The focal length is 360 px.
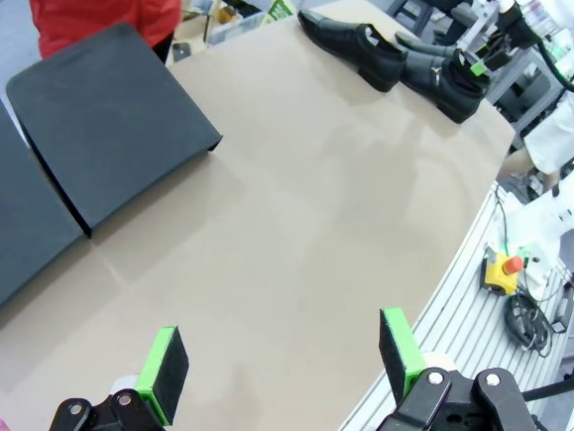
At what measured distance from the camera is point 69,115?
389 mm

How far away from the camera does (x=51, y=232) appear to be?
1.149ft

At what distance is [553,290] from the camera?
0.807 metres

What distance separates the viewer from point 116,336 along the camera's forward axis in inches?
15.21

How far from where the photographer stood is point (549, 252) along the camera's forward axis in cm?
73.7

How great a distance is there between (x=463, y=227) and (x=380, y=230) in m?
0.193

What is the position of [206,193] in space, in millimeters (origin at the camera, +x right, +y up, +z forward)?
(-114, 31, 504)

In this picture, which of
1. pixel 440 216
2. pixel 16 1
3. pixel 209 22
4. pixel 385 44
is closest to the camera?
pixel 440 216

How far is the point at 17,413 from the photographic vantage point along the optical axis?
300 millimetres

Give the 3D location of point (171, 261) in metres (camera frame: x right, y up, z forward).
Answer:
(-0.150, -0.059, 0.449)

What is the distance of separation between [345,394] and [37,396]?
39.8 cm

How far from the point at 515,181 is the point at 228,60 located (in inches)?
90.53

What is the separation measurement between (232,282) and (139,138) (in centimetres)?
22.4

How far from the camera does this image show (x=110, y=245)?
0.433m

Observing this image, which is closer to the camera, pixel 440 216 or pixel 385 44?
pixel 440 216

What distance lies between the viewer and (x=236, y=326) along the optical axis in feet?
1.431

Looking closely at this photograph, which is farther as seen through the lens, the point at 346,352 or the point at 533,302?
the point at 533,302

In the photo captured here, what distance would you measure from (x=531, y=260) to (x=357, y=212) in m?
0.569

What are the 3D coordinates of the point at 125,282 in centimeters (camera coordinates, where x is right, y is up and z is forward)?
(-20.4, -8.5, 41.8)

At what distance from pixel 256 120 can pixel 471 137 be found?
0.510 metres

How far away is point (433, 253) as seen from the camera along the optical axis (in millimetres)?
575

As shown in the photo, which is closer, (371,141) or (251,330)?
(251,330)

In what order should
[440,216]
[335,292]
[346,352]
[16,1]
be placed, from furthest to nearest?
[16,1] → [440,216] → [335,292] → [346,352]
